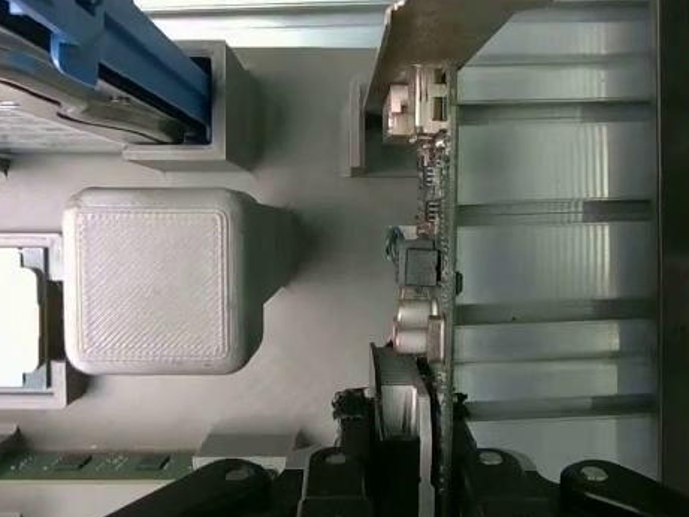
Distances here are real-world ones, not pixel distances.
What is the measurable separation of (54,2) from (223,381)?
16.9cm

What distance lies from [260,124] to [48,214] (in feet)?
0.291

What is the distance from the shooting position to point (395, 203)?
0.227 m

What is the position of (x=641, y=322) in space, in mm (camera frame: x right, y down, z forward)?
(119, 25, 230)

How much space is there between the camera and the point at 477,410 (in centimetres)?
23.6

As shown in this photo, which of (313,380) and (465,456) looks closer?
(465,456)

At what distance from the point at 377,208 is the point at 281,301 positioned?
0.170 feet

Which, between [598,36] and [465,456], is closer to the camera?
[465,456]

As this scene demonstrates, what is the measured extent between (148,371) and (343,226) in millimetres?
143

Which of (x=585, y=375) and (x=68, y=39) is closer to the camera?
(x=68, y=39)

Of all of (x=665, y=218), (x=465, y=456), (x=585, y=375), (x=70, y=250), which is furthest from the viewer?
(x=585, y=375)

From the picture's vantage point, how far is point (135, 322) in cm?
8.9

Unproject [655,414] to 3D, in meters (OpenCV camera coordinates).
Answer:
(0.123, 0.062, 0.227)

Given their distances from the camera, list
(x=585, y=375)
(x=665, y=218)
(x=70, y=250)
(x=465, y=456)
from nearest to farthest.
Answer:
(x=70, y=250), (x=465, y=456), (x=665, y=218), (x=585, y=375)

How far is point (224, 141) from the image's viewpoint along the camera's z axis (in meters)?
0.186

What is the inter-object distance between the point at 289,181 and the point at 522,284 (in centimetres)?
10.0

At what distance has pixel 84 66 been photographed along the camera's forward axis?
0.106 m

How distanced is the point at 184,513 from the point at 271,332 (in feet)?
0.464

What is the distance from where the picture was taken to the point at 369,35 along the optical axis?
227 millimetres

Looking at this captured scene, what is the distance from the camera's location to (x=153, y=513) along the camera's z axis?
9.1 cm

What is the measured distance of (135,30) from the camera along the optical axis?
12.6 cm

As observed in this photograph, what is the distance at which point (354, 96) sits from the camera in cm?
18.5

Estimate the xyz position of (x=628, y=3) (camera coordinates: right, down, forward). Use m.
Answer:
(0.111, -0.099, 0.221)
